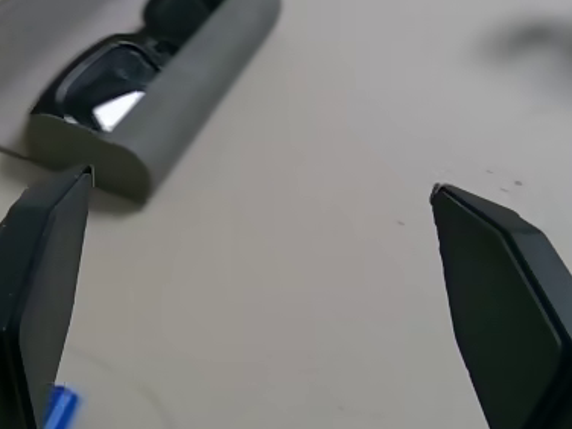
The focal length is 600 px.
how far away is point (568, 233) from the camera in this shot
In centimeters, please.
28.9 centimeters
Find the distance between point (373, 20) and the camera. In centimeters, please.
38.9 centimeters
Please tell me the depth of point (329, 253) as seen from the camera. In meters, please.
0.260 meters
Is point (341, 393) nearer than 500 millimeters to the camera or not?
Yes
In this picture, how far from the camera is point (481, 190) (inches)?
11.8 inches
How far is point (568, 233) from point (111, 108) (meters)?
0.213 meters
